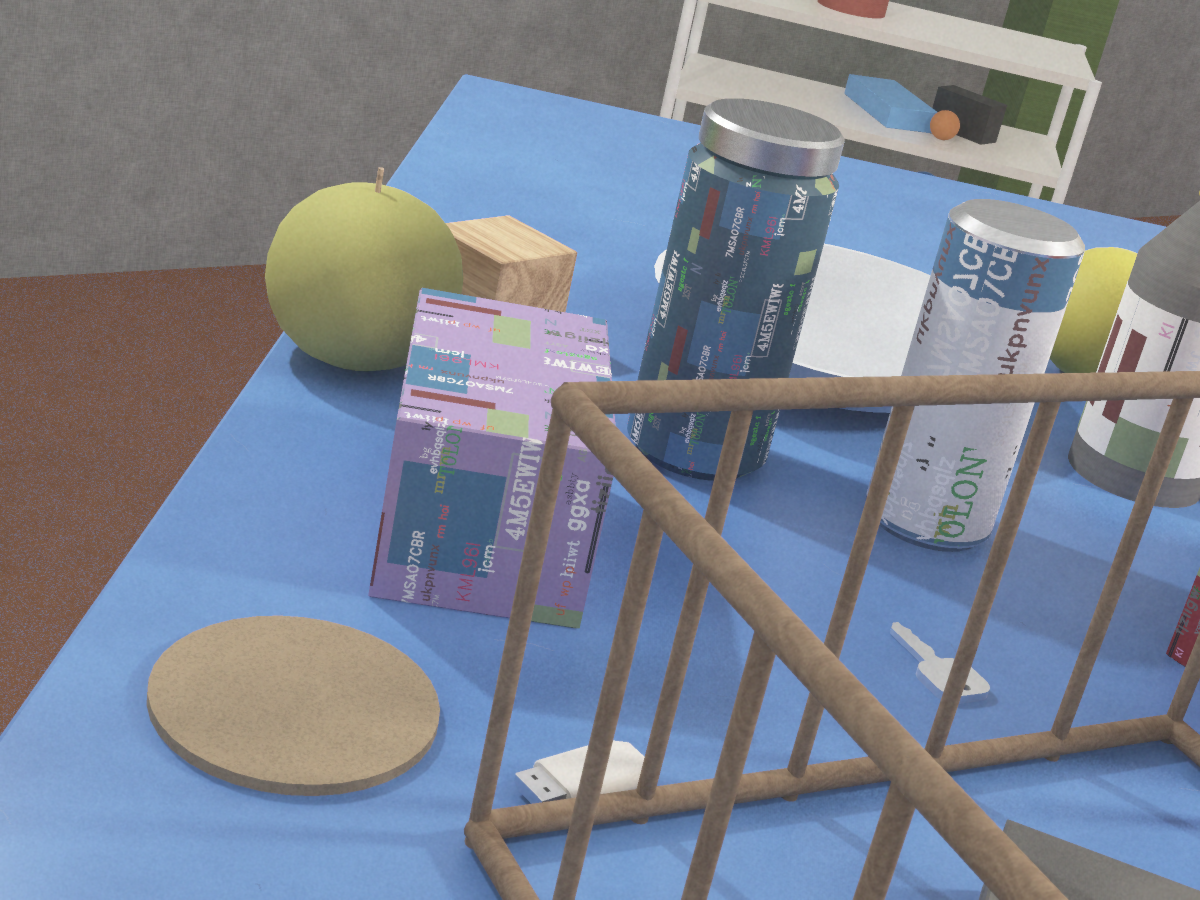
How far is the surface at column 686, row 779 from the jar @ column 737, row 272?
1: 11 centimetres 2: 22 centimetres
2
Where along the depth axis is the jar @ column 737, row 272, counting from the camera?
1: 137 centimetres 2: 69 centimetres 3: 272 centimetres
2
Which one is farther, camera-wise: the coaster @ column 292, row 705 or the can @ column 978, row 330?
1: the can 2: the coaster
1
What's the depth to the key @ column 938, row 668?
1: 63 centimetres 2: 98 centimetres 3: 40 centimetres 4: 152 centimetres
1
